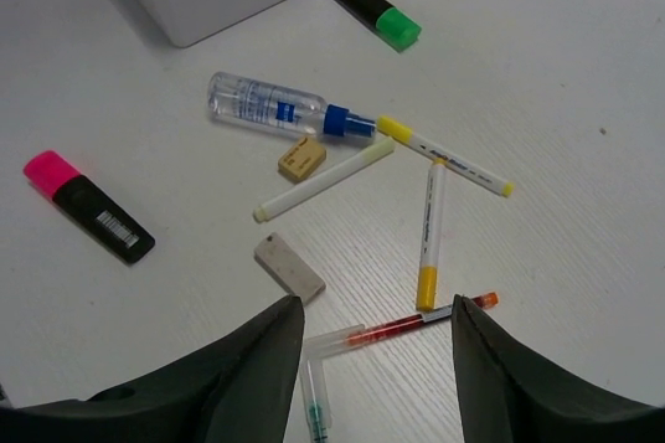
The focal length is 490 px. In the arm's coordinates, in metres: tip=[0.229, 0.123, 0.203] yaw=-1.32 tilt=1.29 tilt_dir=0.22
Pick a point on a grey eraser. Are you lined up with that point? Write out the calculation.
Grey eraser: pixel (274, 253)
Going straight down, the gripper lands at: (354, 389)
Gap right in the picture ~ -0.061 m
Gap up in the picture ~ 0.090 m
Picture right, in the arm's axes = (cos(yaw), sin(yaw)) = (cos(-1.32), sin(-1.32)) = (0.248, -0.969)
Picture up, in the arm's axes = (-sin(yaw), cos(yaw)) = (0.969, 0.248)
Move = gap right * picture right + gap up * picture up = -0.061 * (0.248, -0.969) + 0.090 * (0.969, 0.248) = (0.072, 0.081) m
Target = tip + move = (0.229, 0.123) + (0.072, 0.081) = (0.301, 0.204) m
Length of the move = sqrt(0.072**2 + 0.081**2) = 0.108 m
Lined up (within 0.02 m)? 0.108 >= 0.02, so no
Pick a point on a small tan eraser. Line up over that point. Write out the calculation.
Small tan eraser: pixel (304, 156)
Going straight down, the gripper lands at: (354, 389)
Gap right in the picture ~ -0.046 m
Gap up in the picture ~ 0.170 m
Picture right, in the arm's axes = (cos(yaw), sin(yaw)) = (cos(-1.32), sin(-1.32)) = (0.248, -0.969)
Picture up, in the arm's axes = (-sin(yaw), cos(yaw)) = (0.969, 0.248)
Move = gap right * picture right + gap up * picture up = -0.046 * (0.248, -0.969) + 0.170 * (0.969, 0.248) = (0.153, 0.087) m
Target = tip + move = (0.229, 0.123) + (0.153, 0.087) = (0.382, 0.210) m
Length of the move = sqrt(0.153**2 + 0.087**2) = 0.176 m
Lined up before moving (within 0.02 m)? 0.176 >= 0.02, so no
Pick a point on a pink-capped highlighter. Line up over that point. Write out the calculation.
Pink-capped highlighter: pixel (70, 190)
Going straight down, the gripper lands at: (354, 389)
Gap right in the picture ~ -0.206 m
Gap up in the picture ~ 0.127 m
Picture right, in the arm's axes = (cos(yaw), sin(yaw)) = (cos(-1.32), sin(-1.32)) = (0.248, -0.969)
Picture up, in the arm's axes = (-sin(yaw), cos(yaw)) = (0.969, 0.248)
Move = gap right * picture right + gap up * picture up = -0.206 * (0.248, -0.969) + 0.127 * (0.969, 0.248) = (0.072, 0.231) m
Target = tip + move = (0.229, 0.123) + (0.072, 0.231) = (0.301, 0.354) m
Length of the move = sqrt(0.072**2 + 0.231**2) = 0.242 m
Lined up before moving (within 0.02 m)? 0.242 >= 0.02, so no
